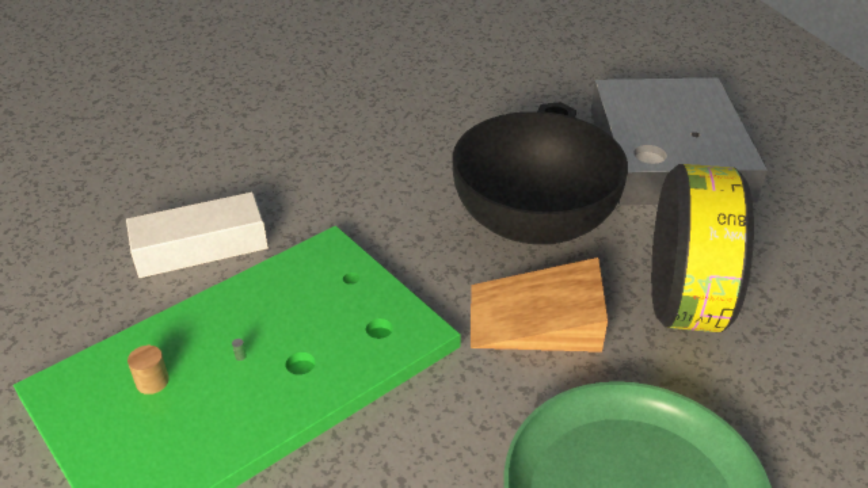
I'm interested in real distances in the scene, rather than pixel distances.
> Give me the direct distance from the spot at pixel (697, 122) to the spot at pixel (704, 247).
18 cm
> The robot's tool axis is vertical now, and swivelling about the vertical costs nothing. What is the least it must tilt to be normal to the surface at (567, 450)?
0 deg
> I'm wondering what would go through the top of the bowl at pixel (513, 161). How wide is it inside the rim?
10 cm
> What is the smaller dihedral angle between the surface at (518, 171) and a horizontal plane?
41 deg
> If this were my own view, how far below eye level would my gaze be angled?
41 deg
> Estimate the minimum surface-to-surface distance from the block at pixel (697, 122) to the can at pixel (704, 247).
5 cm
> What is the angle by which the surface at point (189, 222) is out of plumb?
90 deg
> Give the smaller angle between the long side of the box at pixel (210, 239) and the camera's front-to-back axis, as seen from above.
70 deg
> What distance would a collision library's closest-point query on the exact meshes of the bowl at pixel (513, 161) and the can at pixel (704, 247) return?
2 cm
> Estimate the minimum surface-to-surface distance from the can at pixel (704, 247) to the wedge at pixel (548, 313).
3 cm
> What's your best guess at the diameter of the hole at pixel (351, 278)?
1 cm
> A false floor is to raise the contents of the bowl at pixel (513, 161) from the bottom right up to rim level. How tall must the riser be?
4 cm
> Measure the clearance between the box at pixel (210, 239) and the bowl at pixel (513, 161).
11 cm
